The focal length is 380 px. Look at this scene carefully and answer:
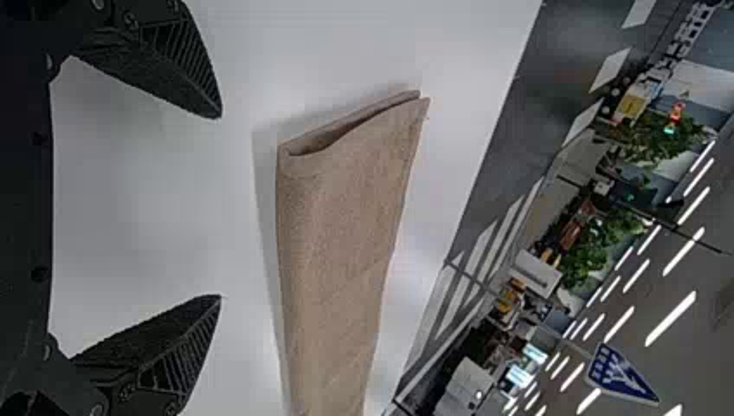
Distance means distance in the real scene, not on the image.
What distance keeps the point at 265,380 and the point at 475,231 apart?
13.719 feet

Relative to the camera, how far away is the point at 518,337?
9.461 metres

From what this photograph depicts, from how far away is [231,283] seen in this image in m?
0.282

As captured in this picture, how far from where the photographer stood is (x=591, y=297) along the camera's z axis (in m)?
10.647

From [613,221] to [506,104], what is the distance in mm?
10418

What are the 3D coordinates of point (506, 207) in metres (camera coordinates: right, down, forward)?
(1.884, 0.011, 5.074)

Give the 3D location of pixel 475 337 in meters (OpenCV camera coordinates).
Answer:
(2.543, 3.081, 8.808)

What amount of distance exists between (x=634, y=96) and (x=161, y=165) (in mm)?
8866

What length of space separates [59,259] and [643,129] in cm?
963.8

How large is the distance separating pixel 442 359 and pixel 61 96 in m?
7.981

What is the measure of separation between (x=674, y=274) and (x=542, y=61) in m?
5.966

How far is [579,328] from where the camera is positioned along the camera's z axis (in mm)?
10170

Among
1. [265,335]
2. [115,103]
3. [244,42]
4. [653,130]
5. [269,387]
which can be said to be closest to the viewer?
[115,103]

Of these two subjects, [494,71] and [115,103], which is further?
[494,71]

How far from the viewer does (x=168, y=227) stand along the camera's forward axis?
0.217 meters

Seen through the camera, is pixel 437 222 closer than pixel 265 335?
No

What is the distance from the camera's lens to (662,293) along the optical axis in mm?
6800

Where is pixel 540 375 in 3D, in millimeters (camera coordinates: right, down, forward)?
(4201, 4084, 8998)

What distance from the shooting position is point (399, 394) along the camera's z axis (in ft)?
18.494

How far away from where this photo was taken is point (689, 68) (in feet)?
36.215

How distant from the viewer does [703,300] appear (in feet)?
17.096

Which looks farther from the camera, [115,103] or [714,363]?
[714,363]

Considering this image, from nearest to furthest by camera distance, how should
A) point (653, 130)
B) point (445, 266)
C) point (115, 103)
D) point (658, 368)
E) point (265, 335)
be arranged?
point (115, 103), point (265, 335), point (445, 266), point (658, 368), point (653, 130)
